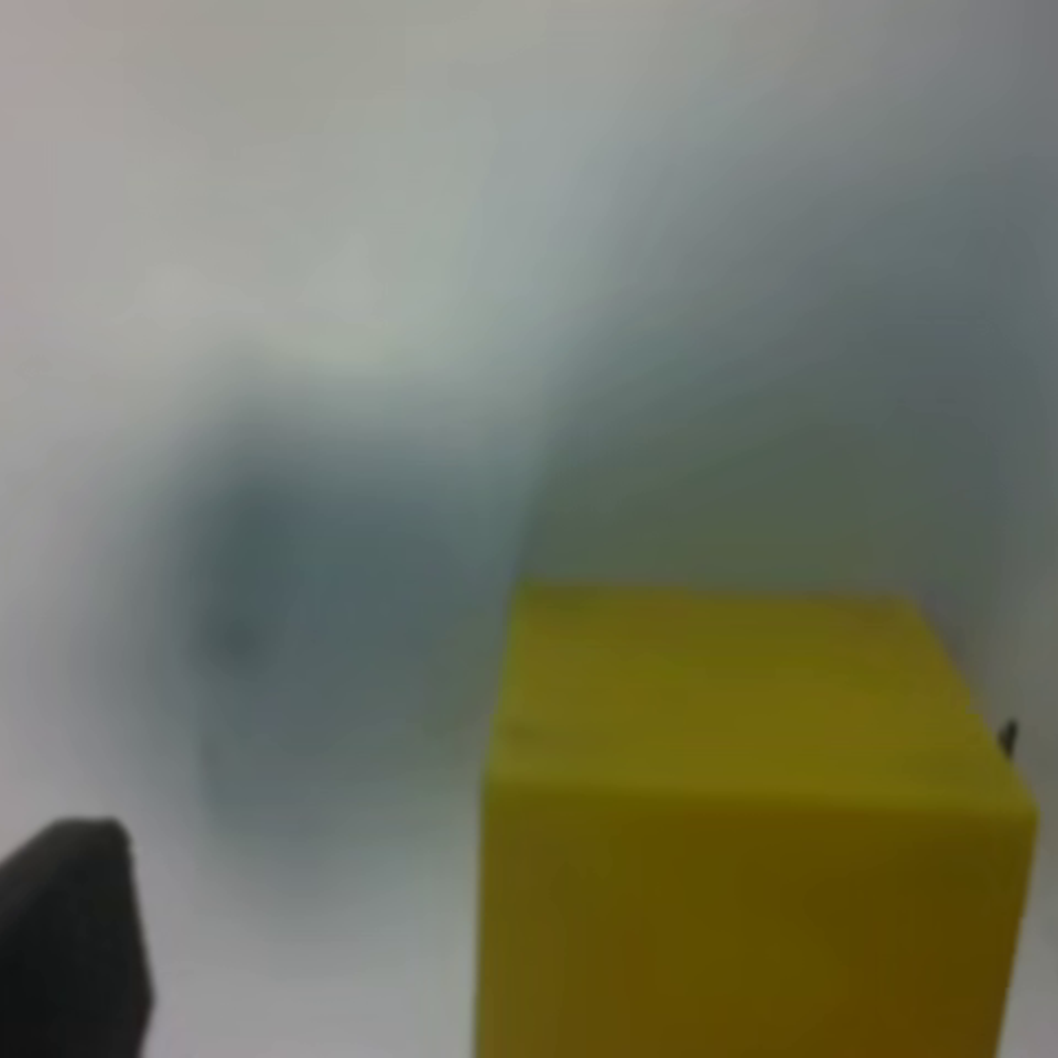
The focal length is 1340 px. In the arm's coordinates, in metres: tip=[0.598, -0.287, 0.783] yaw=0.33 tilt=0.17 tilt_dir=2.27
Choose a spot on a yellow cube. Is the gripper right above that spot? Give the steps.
Yellow cube: pixel (759, 825)
Going straight down, the gripper lands at: (579, 865)
Gap right in the picture ≈ 0.013 m
Gap up in the picture ≈ 0.013 m
Picture right, in the arm's axes = (cos(yaw), sin(yaw)) = (cos(0.33), sin(0.33)) = (0.946, 0.324)
Picture up, in the arm's axes = (-sin(yaw), cos(yaw)) = (-0.324, 0.946)
Move = gap right × picture right + gap up × picture up = 0.013 × (0.946, 0.324) + 0.013 × (-0.324, 0.946) = (0.008, 0.017) m
Goal = tip + move = (0.598, -0.287) + (0.008, 0.017) = (0.606, -0.270) m
Length of the move = √(0.008² + 0.017²) = 0.019 m
Lined up (within 0.02 m)? 0.019 < 0.02, so yes
